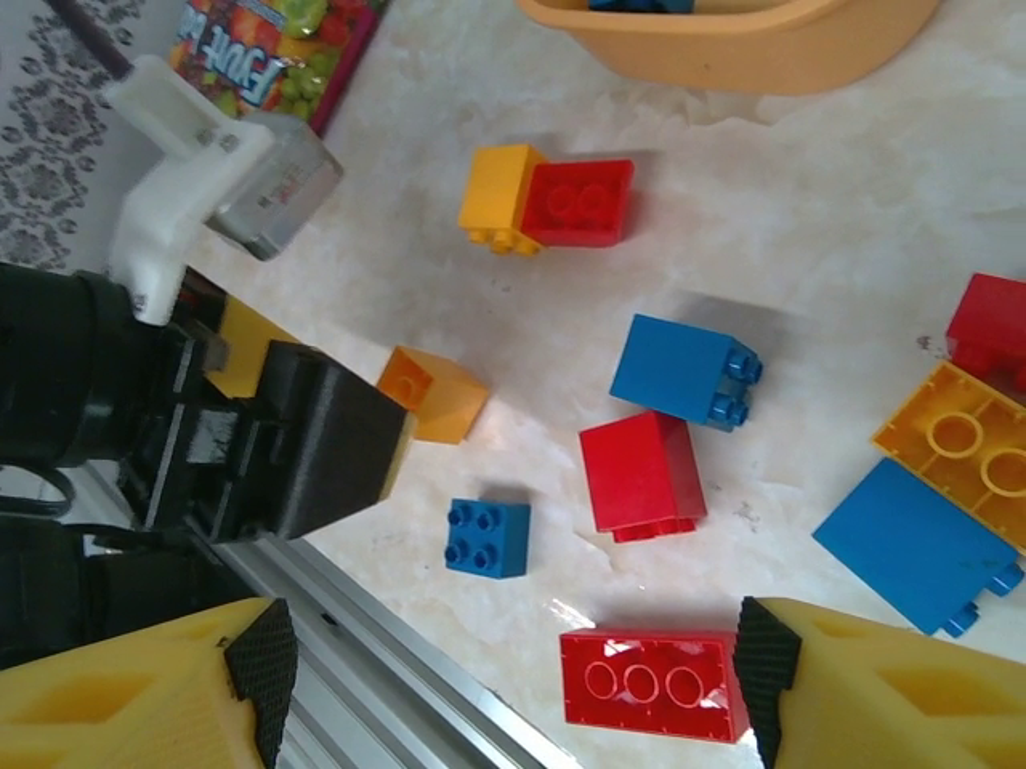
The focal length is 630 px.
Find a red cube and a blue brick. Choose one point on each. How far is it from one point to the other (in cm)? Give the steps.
Red cube: pixel (638, 457), depth ≈ 22.3 cm
Blue brick: pixel (895, 532), depth ≈ 17.4 cm
Difference across the image ≈ 6.4 cm
Depth difference = 22.3 - 17.4 = 4.9 cm
Straight-line distance = √(difference across the image² + depth difference²) = √(6.4² + 4.9²) = 8.1 cm
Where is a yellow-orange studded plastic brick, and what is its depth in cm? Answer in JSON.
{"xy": [956, 433], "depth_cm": 18.0}
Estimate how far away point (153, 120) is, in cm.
18.2
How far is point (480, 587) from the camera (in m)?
0.293
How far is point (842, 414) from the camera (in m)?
0.215
